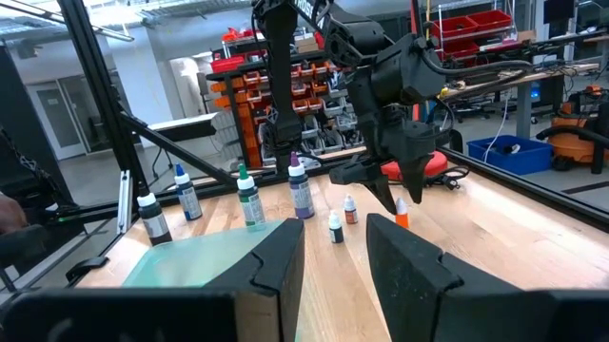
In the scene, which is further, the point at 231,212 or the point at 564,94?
the point at 564,94

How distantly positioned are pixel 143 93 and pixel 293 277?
17.324ft

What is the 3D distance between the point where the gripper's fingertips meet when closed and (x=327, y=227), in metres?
0.397

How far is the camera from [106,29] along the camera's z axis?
167.50 inches

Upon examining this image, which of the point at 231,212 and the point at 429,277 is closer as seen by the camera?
the point at 429,277

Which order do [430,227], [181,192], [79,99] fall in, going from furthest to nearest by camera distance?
[79,99] > [181,192] > [430,227]

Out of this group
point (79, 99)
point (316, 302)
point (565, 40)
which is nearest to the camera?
point (316, 302)

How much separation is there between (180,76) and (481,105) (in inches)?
160.89

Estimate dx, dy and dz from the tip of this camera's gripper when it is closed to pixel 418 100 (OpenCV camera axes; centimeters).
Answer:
(12.0, -10.3, 24.9)

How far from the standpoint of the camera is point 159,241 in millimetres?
542

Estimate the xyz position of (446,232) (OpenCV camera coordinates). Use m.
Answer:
(0.196, 0.083, 0.428)

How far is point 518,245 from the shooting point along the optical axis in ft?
1.216

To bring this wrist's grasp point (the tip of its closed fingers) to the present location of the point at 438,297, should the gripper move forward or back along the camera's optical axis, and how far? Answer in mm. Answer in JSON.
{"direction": "back", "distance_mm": 49}

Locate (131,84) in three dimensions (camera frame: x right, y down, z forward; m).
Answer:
(-2.595, -1.316, 4.550)

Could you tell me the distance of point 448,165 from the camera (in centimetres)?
67.0

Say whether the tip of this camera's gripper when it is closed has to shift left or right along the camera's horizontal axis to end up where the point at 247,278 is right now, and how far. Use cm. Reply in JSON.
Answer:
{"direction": "left", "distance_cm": 2.2}

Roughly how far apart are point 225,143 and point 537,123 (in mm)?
3072

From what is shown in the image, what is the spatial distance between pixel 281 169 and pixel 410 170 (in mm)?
389

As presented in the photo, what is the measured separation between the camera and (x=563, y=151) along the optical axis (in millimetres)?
2250

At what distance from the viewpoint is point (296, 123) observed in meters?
0.724

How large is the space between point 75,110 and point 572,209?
5354 mm

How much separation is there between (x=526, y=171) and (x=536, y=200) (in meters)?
2.283

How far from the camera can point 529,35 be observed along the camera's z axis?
334.5cm

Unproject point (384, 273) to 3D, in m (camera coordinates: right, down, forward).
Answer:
(0.022, 0.029, 0.088)

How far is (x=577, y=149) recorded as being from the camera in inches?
85.79

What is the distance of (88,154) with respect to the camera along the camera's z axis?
4.783 meters

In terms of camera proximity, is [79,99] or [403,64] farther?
[79,99]
